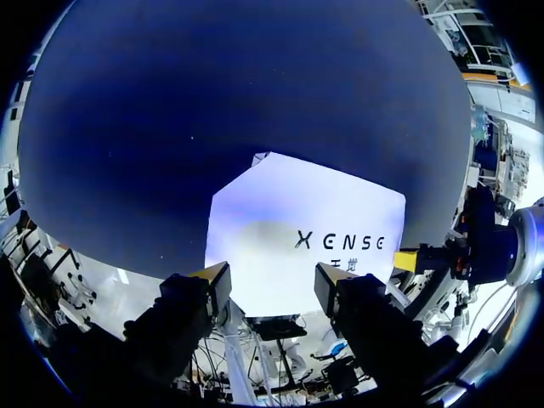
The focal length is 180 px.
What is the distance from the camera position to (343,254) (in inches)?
7.21

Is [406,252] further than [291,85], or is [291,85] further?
[406,252]

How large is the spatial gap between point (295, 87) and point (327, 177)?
0.098 metres

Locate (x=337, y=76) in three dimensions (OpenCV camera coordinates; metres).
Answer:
(0.075, -0.142, 0.163)

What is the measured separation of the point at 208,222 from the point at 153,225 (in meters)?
0.067

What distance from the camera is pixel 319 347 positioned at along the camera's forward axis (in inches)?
79.98

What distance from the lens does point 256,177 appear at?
0.149 meters

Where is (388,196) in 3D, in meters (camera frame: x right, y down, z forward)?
(0.143, -0.004, 0.190)

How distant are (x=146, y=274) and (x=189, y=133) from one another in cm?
19.3

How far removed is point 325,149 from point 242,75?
0.387ft

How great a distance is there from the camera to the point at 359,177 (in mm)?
212

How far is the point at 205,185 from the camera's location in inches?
6.71

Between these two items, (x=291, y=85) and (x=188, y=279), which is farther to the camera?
(x=291, y=85)

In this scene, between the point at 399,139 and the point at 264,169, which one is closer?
the point at 264,169

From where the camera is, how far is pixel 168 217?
0.558 feet

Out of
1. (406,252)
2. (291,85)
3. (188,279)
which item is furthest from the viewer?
(406,252)

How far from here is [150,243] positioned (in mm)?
174

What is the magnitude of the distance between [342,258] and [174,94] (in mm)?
247

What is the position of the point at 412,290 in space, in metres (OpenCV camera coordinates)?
(1.694, 1.103, 1.481)

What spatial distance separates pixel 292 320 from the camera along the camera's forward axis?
95.2 cm

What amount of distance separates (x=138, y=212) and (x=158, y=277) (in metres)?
0.097

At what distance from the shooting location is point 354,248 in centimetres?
18.7

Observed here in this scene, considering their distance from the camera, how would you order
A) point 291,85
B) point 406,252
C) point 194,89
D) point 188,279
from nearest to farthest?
point 188,279, point 194,89, point 291,85, point 406,252
